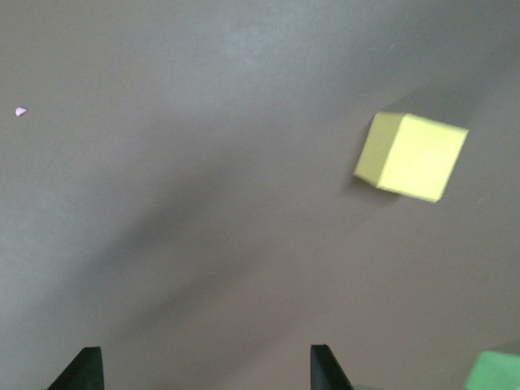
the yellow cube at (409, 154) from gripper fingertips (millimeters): 247
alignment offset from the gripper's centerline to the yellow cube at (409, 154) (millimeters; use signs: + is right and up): (168, 100)
